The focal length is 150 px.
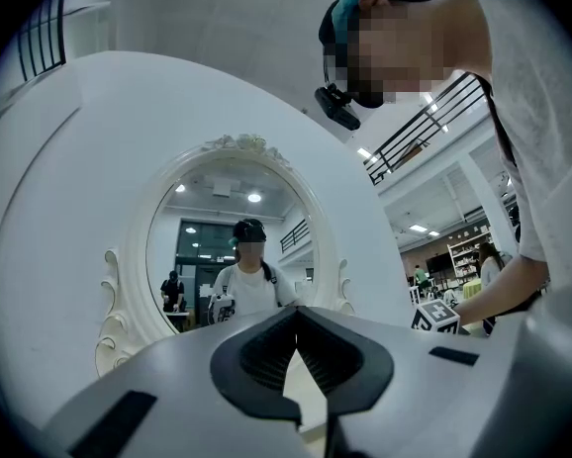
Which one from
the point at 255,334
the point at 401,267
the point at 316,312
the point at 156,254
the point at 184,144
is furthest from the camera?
the point at 401,267

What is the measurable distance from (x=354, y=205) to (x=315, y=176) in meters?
0.247

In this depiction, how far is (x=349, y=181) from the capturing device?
2.526 feet

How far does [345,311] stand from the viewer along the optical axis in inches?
14.80

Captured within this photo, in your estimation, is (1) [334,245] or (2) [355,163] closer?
(1) [334,245]

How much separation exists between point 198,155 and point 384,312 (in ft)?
2.749

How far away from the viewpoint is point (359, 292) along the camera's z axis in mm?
441

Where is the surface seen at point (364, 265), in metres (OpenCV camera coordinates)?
(0.298, 0.140, 0.516)

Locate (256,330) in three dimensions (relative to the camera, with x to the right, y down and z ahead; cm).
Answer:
(-1.6, 5.5, 7.1)

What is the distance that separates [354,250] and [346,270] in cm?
10.7

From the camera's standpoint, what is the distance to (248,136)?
1.498 ft

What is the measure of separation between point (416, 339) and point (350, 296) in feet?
1.380

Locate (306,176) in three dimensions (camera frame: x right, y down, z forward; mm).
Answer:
(78, -205, 560)

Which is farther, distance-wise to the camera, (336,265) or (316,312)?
(336,265)

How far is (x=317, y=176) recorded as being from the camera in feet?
1.990

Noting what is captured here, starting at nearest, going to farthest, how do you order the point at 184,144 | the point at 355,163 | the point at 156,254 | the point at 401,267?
1. the point at 156,254
2. the point at 184,144
3. the point at 401,267
4. the point at 355,163

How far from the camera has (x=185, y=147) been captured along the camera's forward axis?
0.385 metres

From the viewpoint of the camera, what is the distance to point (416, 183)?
7.149 ft

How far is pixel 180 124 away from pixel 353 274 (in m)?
0.822

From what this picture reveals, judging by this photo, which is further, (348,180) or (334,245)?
(348,180)

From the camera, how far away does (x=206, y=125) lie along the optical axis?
1.527 feet

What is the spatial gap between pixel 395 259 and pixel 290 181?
0.709 m

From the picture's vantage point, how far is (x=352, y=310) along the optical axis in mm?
388
